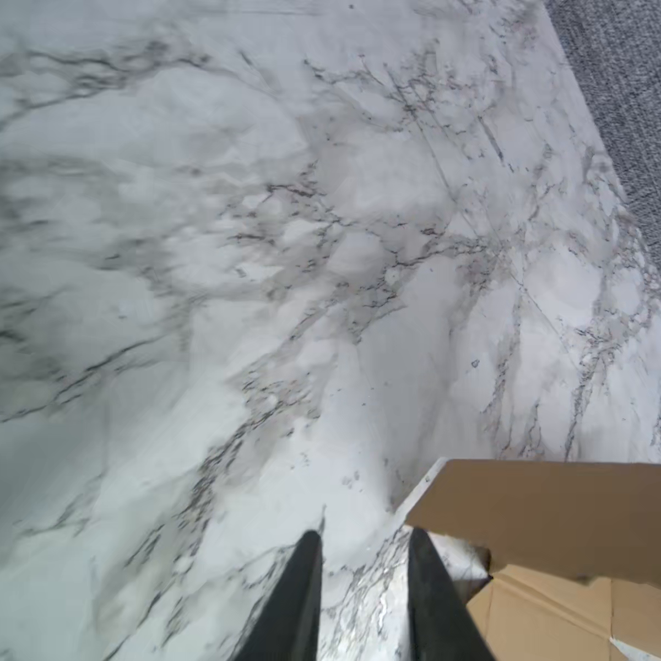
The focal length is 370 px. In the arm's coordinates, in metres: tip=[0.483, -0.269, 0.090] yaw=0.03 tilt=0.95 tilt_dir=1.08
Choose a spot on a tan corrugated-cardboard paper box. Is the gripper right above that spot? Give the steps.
Tan corrugated-cardboard paper box: at (639, 574)
Spot straight below the gripper: (260, 516)
Error right in the picture ≈ 0.081 m
Error up in the picture ≈ -0.011 m
Picture right, in the arm's axes = (cos(yaw), sin(yaw)) = (cos(0.03), sin(0.03)) = (1.000, 0.030)
Picture up, in the arm's axes = (-sin(yaw), cos(yaw)) = (-0.030, 1.000)
Move = error right · picture right + error up · picture up = 0.081 · (1.000, 0.030) + (-0.011) · (-0.030, 1.000) = (0.081, -0.009) m
Goal = tip + move = (0.483, -0.269) + (0.081, -0.009) = (0.564, -0.278) m
Length of the move = √(0.081² + (-0.009)²) = 0.081 m
Lined up (within 0.02 m)? 0.081 ≥ 0.02, so no
